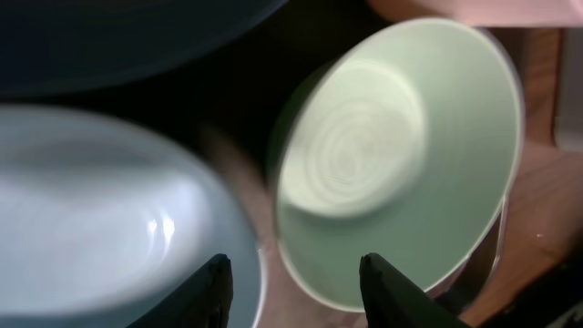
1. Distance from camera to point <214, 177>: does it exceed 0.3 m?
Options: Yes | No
No
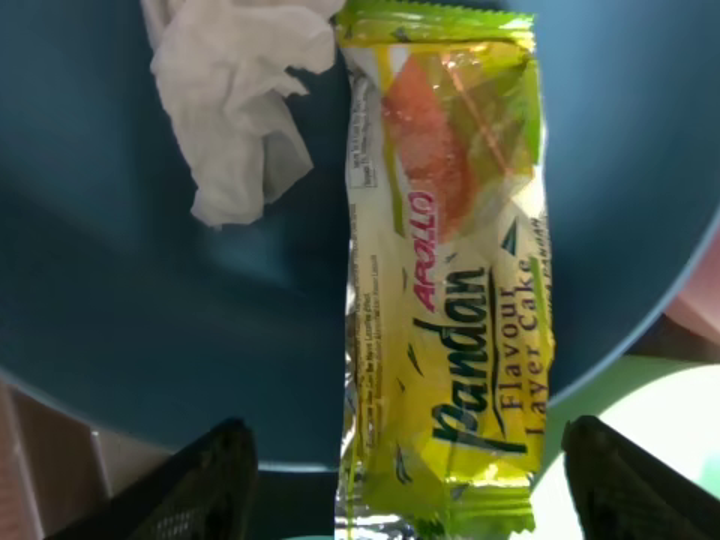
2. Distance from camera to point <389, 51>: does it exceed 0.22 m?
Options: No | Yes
No
